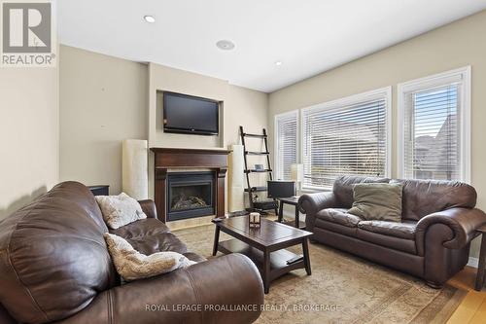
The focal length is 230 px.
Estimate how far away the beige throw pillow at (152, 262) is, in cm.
97.6
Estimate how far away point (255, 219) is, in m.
2.561
